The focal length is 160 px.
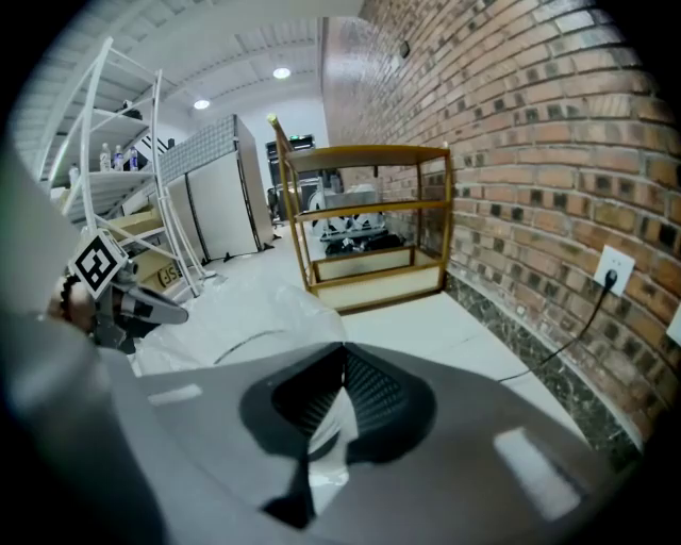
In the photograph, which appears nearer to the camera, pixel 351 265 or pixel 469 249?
pixel 469 249

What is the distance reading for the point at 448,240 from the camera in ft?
2.182

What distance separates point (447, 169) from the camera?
1.811 ft

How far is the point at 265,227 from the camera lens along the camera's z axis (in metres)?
2.259

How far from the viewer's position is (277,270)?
4.381ft

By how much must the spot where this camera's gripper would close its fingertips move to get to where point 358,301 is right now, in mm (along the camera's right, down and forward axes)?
(74, 98, 588)

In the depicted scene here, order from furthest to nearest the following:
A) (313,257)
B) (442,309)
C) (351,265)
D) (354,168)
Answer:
(354,168) → (313,257) → (351,265) → (442,309)

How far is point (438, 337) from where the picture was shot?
52.5 cm

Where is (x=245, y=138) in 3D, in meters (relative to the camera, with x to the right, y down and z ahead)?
(-1.295, -1.708, 1.604)

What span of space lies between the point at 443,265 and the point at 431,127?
702 millimetres

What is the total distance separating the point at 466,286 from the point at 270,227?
2704 mm

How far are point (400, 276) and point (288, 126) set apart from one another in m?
6.112

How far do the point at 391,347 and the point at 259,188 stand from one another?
2.566 metres

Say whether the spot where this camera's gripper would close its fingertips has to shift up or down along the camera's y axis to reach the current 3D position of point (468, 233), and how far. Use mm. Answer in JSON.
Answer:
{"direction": "up", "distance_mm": 196}

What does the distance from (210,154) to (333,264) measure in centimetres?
217.3

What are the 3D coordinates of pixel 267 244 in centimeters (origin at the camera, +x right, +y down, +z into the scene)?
(-103.3, -31.7, 208.5)

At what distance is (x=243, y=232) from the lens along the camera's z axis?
1855mm

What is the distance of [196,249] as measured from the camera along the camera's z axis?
1.881 meters

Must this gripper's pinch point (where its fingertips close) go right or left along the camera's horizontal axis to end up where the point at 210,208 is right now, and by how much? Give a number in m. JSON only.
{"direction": "left", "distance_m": 1.745}

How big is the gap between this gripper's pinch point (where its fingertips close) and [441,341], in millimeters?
591

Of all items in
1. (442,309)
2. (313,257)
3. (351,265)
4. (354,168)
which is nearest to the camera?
(442,309)

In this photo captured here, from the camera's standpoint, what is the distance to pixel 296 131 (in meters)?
4.194

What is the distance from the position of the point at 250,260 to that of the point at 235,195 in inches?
32.79

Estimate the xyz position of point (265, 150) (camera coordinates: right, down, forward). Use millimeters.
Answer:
(-2506, -3791, 4256)

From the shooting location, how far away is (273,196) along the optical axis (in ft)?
14.356

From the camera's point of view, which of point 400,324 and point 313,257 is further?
point 313,257

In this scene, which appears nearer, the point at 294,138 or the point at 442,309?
the point at 442,309
